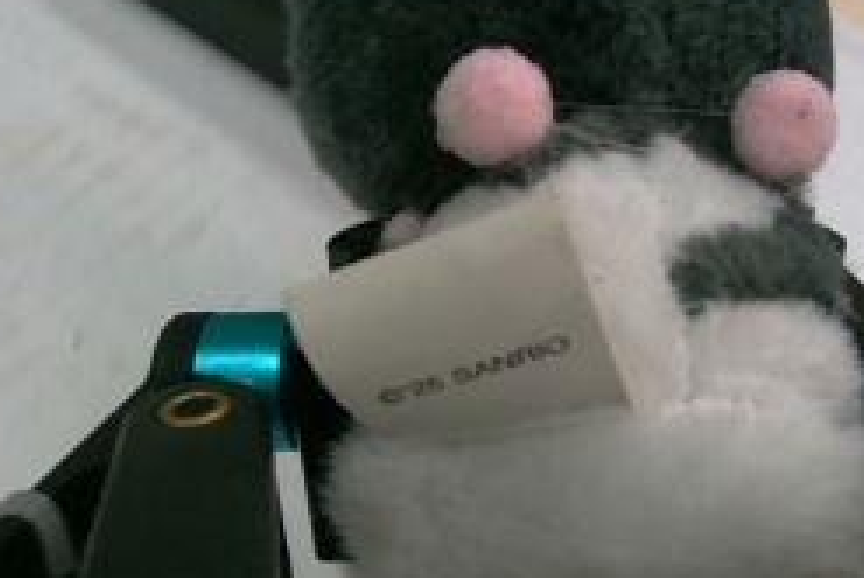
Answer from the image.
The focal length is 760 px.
Prompt: If the two vertical halves of the frame changed places, would the plush toy be found to the left of the centre line?
Response: yes

Prompt: Which of the image's two halves, right or left, should you print if you want the plush toy in the print?
Response: right

